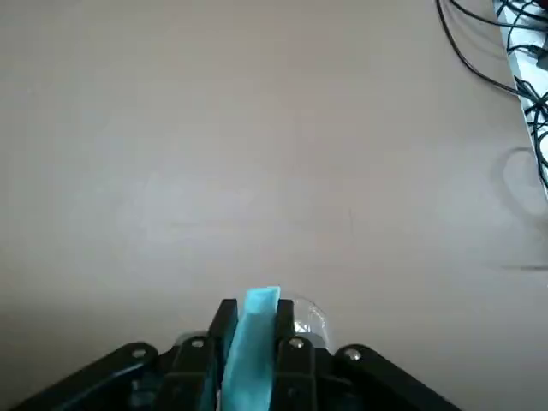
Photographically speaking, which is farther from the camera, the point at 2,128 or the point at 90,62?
the point at 90,62

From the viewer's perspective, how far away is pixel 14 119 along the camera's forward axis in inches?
19.83

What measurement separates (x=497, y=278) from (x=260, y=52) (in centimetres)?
49.1

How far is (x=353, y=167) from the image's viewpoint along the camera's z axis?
0.49 metres

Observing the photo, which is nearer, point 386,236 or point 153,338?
point 153,338

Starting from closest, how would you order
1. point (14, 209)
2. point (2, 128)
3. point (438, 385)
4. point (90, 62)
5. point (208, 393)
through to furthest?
point (208, 393) → point (438, 385) → point (14, 209) → point (2, 128) → point (90, 62)

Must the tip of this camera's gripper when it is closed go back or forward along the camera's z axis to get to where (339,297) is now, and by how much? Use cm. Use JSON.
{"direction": "forward", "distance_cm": 27.8}

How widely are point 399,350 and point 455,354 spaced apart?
71 mm

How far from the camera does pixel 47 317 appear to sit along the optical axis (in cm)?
42.1

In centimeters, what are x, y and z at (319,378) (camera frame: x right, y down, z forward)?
(1.3, 4.8, 9.5)

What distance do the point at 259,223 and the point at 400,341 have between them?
23.8 cm

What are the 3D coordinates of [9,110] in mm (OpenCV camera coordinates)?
(-410, -153, 508)

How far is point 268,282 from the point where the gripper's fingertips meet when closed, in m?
0.29

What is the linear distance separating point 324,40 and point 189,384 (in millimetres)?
588

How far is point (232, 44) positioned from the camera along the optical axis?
0.55 m

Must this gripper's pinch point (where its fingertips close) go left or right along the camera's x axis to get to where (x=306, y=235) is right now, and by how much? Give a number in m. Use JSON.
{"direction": "right", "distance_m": 0.052}

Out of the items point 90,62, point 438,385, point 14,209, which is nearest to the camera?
point 438,385

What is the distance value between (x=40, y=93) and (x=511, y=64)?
30.21 inches

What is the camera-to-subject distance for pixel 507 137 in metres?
0.51

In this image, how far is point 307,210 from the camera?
0.47m

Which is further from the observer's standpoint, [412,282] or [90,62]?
[90,62]

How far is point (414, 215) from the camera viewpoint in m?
0.47

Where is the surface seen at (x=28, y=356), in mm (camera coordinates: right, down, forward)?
(-304, 181, 407)

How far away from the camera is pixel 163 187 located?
475 mm

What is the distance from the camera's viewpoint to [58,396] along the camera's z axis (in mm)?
84

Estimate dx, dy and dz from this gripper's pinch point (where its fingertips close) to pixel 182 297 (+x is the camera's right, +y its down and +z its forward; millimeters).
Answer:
(-112, 63, 275)

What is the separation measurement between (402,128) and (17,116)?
1.939 ft
